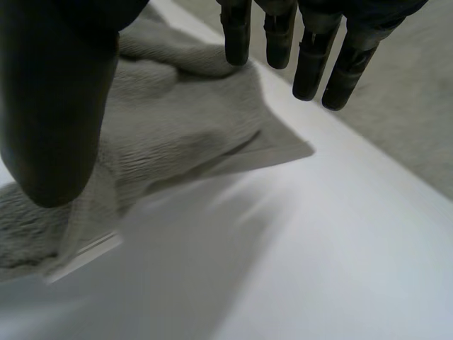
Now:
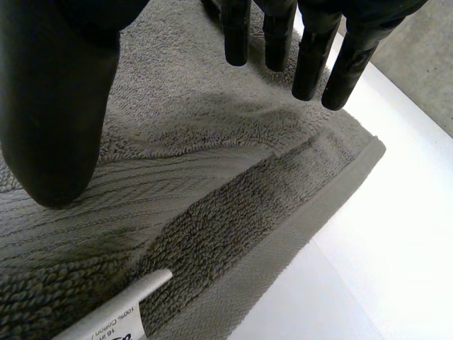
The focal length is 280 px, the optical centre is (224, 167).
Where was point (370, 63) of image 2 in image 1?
[267, 69]
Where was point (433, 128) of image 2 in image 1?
[328, 120]
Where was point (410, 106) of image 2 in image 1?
[306, 103]
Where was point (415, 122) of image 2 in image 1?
[311, 117]
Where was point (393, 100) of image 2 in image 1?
[290, 101]
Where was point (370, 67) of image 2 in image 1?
[267, 73]
